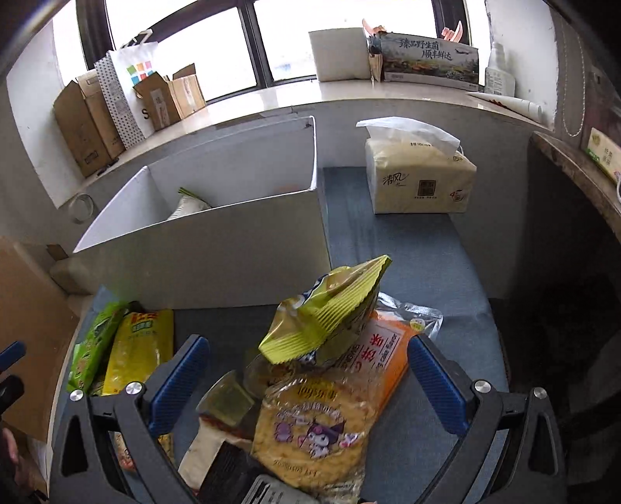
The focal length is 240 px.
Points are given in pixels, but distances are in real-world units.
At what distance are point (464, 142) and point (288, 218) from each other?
1.273ft

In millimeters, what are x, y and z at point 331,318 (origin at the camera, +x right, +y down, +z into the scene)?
(14, 28, 132)

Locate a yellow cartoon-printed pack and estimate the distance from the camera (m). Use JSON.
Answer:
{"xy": [318, 427], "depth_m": 0.125}

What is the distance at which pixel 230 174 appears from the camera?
331 millimetres

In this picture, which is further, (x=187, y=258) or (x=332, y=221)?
(x=332, y=221)

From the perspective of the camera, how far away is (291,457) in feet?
0.38

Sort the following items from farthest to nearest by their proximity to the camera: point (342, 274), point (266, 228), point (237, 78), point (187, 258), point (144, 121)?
point (237, 78) > point (144, 121) > point (187, 258) > point (266, 228) > point (342, 274)

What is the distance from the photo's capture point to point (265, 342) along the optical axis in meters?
0.13

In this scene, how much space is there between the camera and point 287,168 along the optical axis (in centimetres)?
32.4

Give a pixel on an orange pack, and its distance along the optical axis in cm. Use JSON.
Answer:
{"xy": [387, 349], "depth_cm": 16.9}

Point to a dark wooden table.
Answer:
[574,171]

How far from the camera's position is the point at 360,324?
0.508 ft

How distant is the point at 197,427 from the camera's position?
0.531 feet

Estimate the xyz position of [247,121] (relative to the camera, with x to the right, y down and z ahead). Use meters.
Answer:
(-0.100, -0.251, 0.342)

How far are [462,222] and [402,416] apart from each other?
46.6 cm

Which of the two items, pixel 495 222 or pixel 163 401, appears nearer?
pixel 163 401

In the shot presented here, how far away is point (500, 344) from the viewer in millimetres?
162

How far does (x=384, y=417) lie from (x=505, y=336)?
860 millimetres

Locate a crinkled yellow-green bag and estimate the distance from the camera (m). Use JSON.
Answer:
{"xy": [329, 310], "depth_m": 0.134}

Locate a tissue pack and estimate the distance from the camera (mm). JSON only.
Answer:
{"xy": [418, 178], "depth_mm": 246}

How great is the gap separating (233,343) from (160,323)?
0.09 m

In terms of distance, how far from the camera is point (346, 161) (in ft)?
1.28
